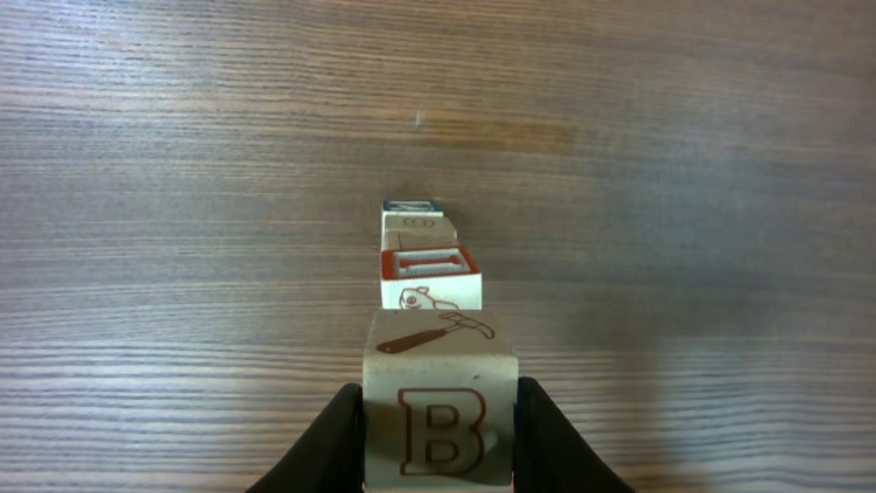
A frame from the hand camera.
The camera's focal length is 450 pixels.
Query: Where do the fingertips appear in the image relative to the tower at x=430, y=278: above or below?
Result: Below.
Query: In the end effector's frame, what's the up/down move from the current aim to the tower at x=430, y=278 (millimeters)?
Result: Up 8 mm.
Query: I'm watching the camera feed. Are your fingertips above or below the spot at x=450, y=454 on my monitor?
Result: Above.
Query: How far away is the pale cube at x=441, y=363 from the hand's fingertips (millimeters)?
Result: 13 mm.
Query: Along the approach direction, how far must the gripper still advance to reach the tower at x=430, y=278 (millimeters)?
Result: 41 mm.
